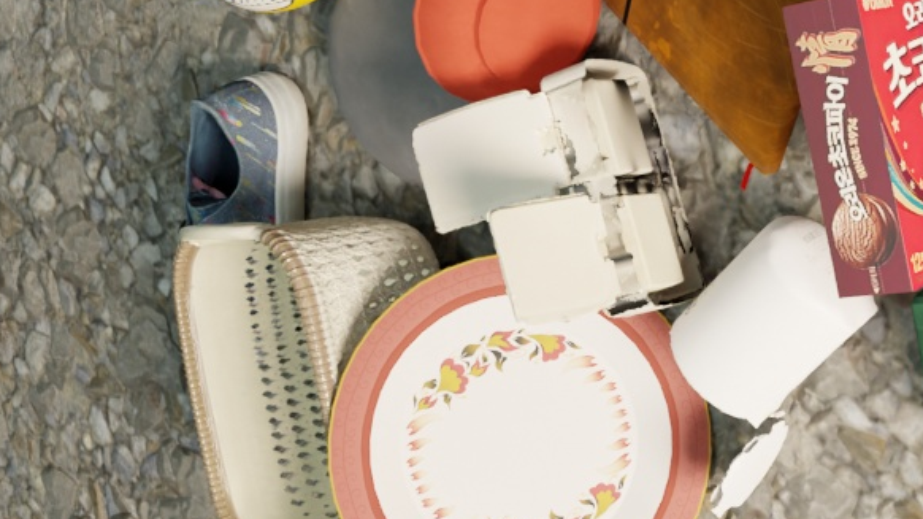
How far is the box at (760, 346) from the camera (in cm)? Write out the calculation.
Endpoints: (862, 296), (714, 515)
Physical size ≈ 14.8 cm
Size in pixels = √((862 - 714)² + (515 - 296)²) = 264 px
Focal length ≈ 1460 px
Depth = focal length × physical size / size in pixels = 1460 × 14.8 / 264 = 81.8 cm
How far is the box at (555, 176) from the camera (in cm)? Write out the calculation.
Endpoints: (561, 69), (629, 313)
Physical size ≈ 14.1 cm
Size in pixels = √((629 - 561)² + (313 - 69)²) = 253 px
Depth = focal length × physical size / size in pixels = 1460 × 14.1 / 253 = 81.4 cm
